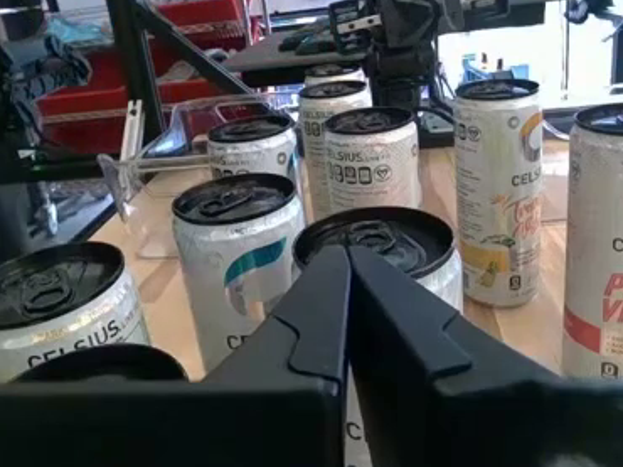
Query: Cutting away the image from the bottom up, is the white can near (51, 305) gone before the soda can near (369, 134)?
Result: Yes
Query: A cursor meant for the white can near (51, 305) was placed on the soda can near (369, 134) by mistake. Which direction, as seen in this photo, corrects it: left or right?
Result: Left
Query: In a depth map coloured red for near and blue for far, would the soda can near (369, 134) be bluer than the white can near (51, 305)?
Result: Yes
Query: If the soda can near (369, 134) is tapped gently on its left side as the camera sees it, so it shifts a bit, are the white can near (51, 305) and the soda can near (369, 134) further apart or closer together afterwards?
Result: Further apart
